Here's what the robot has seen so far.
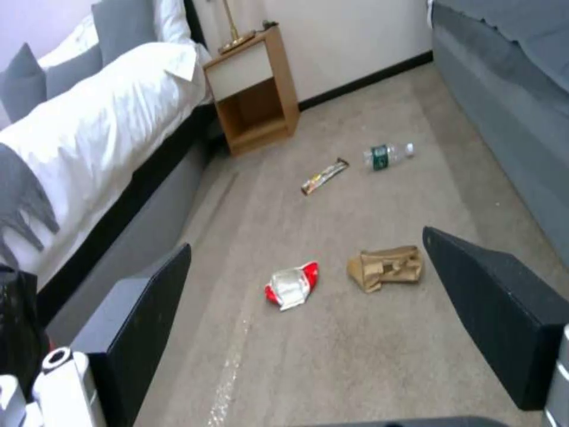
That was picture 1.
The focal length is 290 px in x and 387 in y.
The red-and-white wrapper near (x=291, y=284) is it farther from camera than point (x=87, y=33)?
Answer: No.
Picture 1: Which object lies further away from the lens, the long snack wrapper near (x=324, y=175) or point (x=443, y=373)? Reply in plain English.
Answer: The long snack wrapper near (x=324, y=175), I'd say.
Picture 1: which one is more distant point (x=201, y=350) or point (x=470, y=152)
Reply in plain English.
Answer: Point (x=470, y=152) is the farther one.
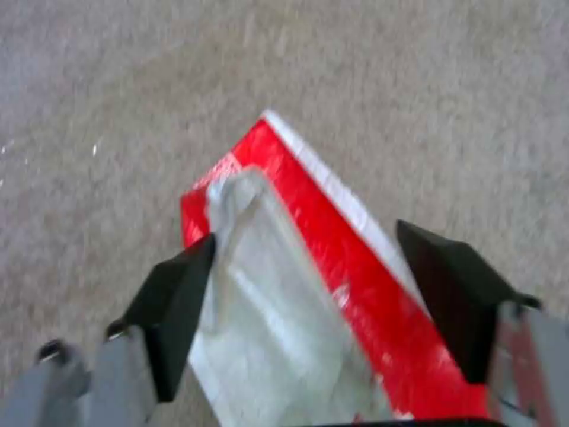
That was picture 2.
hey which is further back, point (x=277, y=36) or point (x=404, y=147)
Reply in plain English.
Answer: Farther: point (x=277, y=36)
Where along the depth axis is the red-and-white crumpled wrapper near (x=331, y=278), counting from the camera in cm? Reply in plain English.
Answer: 15.3 cm.
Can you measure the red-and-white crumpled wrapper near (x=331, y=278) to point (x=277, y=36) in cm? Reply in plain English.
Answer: About 12.3 cm apart.
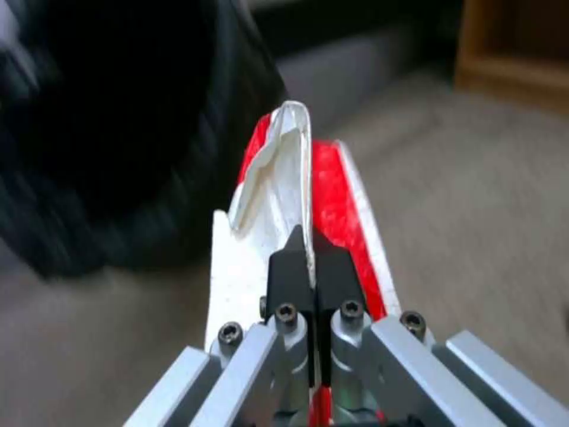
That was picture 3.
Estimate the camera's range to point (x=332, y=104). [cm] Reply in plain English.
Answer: Point (x=332, y=104) sits about 78.9 cm away.
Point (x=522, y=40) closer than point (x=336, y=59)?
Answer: No.
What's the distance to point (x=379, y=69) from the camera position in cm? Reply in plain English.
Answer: 86.8 cm, roughly.
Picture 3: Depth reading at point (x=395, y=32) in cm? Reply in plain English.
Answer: Depth: 83.4 cm.
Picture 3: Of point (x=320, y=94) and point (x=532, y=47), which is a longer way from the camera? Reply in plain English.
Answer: Farther: point (x=532, y=47)
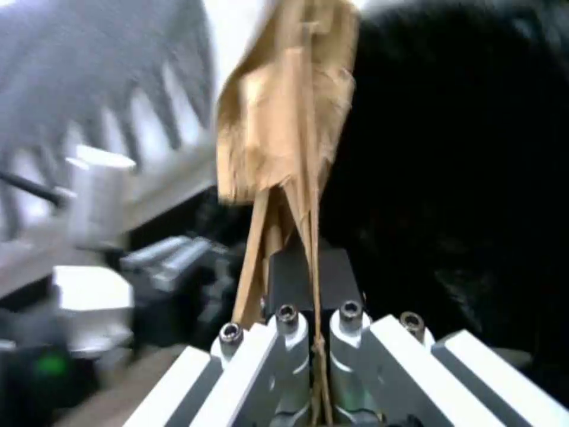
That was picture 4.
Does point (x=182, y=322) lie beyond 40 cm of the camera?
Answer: No.
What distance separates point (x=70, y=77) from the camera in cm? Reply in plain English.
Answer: The camera is 37.5 cm from point (x=70, y=77).
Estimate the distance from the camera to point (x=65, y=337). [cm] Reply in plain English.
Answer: 15.4 cm from the camera.
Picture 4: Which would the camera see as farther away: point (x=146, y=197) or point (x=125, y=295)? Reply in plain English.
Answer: The farther one is point (x=146, y=197).
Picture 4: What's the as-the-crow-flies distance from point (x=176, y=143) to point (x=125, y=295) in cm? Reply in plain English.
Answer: Straight line: 27.9 cm.
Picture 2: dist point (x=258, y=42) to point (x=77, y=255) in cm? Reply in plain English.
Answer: Roughly 13.8 cm.
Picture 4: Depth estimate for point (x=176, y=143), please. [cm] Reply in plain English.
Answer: Its depth is about 42.2 cm.
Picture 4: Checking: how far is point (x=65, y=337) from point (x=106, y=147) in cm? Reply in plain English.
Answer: That's roughly 31.6 cm.
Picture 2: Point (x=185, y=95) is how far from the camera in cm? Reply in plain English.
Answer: Its depth is about 17.4 cm.
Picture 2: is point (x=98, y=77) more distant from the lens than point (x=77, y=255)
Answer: Yes.
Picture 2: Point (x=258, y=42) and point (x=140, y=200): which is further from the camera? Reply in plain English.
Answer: Point (x=258, y=42) is the more distant one.
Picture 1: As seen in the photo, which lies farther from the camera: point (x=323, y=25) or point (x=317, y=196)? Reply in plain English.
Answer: The farther one is point (x=323, y=25).
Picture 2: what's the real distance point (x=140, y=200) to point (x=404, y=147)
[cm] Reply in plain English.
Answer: Roughly 14.4 cm in a straight line.
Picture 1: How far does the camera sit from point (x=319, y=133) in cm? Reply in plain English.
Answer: It's roughly 154.8 cm from the lens.
